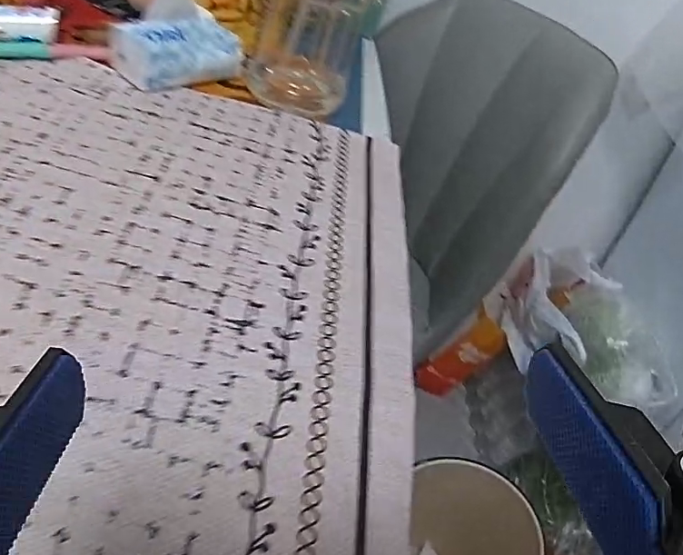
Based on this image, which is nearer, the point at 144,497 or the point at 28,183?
the point at 144,497

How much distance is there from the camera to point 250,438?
0.305 metres

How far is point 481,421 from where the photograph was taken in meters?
1.276

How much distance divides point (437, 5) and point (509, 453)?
933 mm

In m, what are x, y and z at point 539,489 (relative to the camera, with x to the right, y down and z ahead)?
(0.403, 0.440, 1.036)

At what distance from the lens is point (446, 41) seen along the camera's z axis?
0.902 m

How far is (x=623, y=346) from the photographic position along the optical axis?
986mm

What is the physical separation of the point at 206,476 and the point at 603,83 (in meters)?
0.711

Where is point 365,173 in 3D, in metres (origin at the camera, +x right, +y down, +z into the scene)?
(0.025, -0.106, 0.561)

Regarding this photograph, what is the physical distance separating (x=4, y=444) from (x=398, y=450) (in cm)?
28.0

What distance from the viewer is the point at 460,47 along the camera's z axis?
0.888 meters

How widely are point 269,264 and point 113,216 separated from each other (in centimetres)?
12.5

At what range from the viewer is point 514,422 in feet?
3.792

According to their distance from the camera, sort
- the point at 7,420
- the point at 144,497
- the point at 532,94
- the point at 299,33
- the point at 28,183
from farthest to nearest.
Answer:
1. the point at 532,94
2. the point at 299,33
3. the point at 28,183
4. the point at 144,497
5. the point at 7,420

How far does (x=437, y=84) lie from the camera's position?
0.921 m

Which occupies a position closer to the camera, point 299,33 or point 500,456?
point 299,33

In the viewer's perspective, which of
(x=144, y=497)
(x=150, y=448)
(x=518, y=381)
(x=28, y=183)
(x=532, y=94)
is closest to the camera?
(x=144, y=497)

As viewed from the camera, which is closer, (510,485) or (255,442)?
(255,442)

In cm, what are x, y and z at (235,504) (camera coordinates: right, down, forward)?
(-5.3, 12.0, 27.2)

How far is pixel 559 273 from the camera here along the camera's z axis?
3.908 ft

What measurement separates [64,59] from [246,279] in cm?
38.0

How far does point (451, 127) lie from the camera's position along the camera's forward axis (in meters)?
0.917

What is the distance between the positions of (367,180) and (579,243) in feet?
3.072
